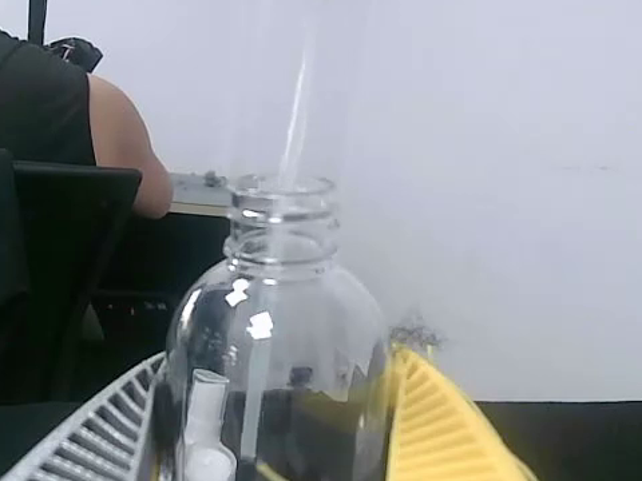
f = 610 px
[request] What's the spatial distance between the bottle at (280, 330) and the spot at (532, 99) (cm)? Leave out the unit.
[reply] 111.4
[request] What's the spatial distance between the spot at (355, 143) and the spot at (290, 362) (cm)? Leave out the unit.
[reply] 162.3
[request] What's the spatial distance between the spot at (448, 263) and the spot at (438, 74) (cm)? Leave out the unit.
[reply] 44.1
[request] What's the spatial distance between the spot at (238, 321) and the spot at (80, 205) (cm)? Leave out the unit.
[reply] 56.8
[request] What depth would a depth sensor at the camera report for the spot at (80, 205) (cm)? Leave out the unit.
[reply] 61.8
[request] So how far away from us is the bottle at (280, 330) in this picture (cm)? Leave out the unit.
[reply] 10.3
